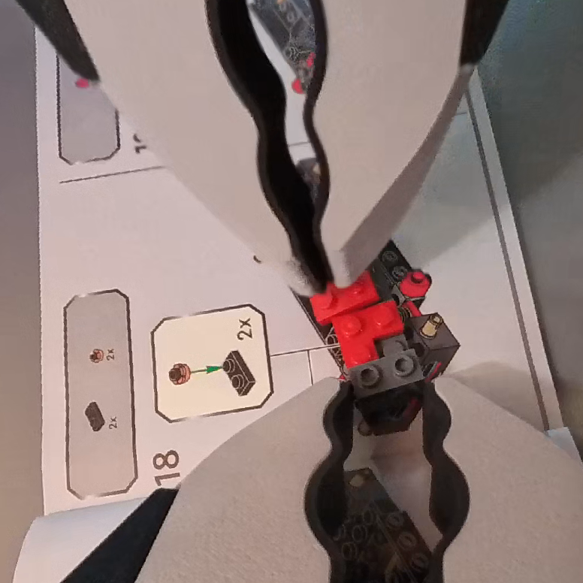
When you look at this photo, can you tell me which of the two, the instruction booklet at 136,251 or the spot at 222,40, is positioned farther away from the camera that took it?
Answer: When the instruction booklet at 136,251 and the spot at 222,40 are compared by camera distance, the farther is the instruction booklet at 136,251.
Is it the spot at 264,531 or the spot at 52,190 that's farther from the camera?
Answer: Between the spot at 52,190 and the spot at 264,531, the one that lies farther from the camera is the spot at 52,190.
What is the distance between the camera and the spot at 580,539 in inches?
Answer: Seen from the camera, the spot at 580,539 lies at a depth of 2.9 in.
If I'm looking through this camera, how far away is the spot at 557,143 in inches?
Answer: The camera sees the spot at 557,143 at a depth of 6.7 in.
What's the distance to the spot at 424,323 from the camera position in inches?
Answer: The depth of the spot at 424,323 is 6.0 in.
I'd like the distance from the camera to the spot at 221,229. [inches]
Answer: Relative to the camera, the spot at 221,229 sits at a depth of 7.0 in.
